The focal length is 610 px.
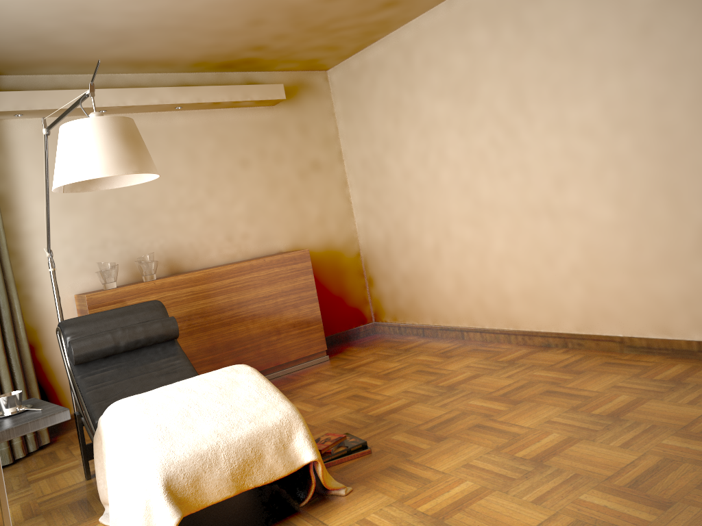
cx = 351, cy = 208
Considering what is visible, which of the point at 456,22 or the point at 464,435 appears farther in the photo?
the point at 456,22

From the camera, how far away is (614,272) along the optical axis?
11.6 feet

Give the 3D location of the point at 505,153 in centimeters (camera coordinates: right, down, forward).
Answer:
(104, -37, 406)

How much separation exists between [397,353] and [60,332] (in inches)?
92.9

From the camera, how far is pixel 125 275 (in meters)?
4.45

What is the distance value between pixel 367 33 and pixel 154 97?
1.69 meters

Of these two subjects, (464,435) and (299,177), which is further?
(299,177)

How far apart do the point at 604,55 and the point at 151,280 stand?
3254mm

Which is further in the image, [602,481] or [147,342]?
[147,342]

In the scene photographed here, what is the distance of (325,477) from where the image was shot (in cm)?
235

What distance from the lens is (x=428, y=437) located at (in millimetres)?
2801

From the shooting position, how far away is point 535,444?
250 centimetres

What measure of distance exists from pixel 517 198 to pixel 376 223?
1.61 metres

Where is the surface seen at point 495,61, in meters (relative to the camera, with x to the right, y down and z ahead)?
(0.96, -0.97, 4.02)

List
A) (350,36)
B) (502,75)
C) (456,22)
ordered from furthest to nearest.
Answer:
1. (350,36)
2. (456,22)
3. (502,75)

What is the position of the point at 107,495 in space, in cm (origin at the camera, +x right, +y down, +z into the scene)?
(-101, 120, 252)

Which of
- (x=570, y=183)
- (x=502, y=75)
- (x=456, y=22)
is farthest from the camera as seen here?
(x=456, y=22)

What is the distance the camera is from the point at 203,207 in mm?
4836

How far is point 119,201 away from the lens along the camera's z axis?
449cm

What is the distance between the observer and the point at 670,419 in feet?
8.22

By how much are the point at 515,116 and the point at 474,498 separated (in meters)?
2.52

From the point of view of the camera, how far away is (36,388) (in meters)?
3.82

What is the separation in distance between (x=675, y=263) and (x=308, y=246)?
297 cm
